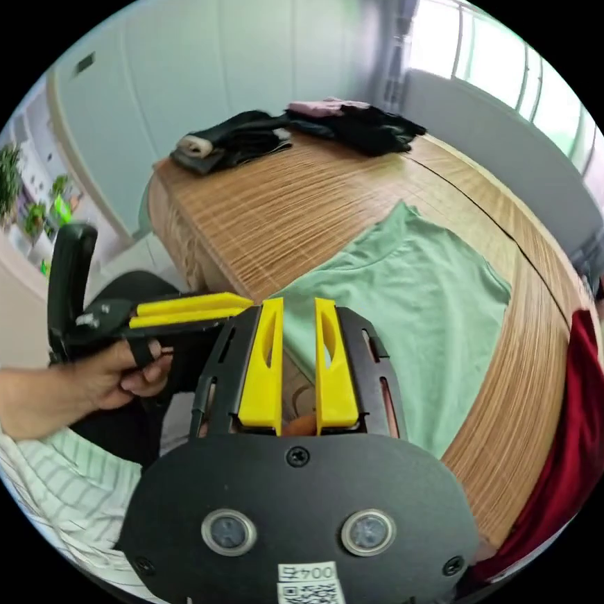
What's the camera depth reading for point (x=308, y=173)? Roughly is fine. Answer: 50cm
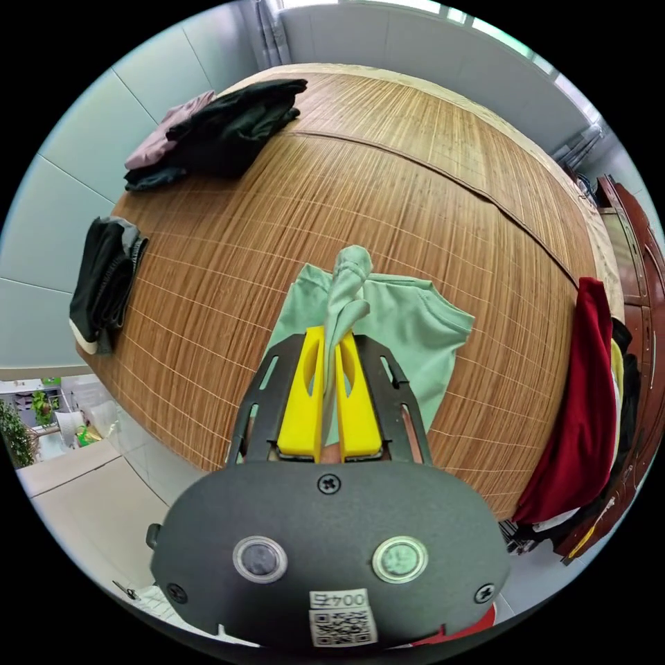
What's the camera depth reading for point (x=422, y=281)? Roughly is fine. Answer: 31cm
